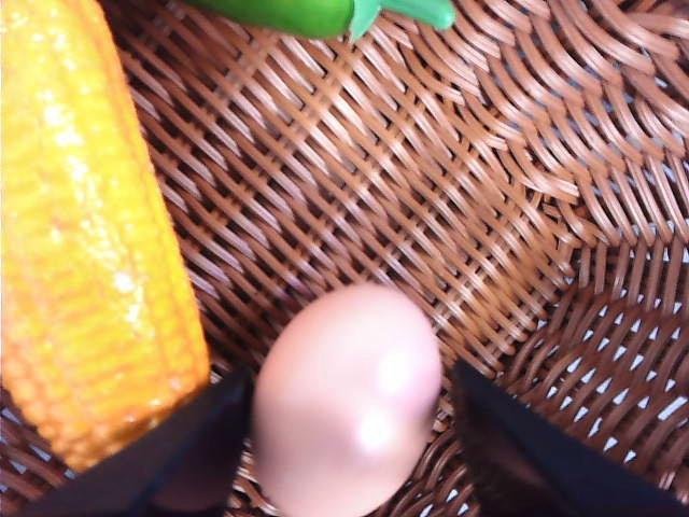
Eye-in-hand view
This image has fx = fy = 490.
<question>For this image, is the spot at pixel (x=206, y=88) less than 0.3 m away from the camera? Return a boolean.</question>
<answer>True</answer>
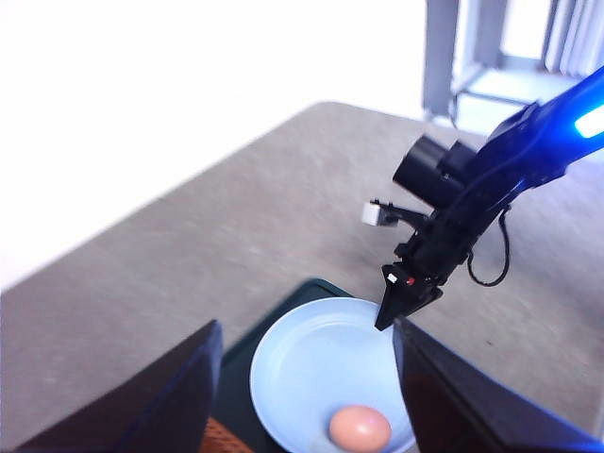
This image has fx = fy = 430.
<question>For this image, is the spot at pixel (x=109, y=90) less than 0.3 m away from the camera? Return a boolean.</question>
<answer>False</answer>
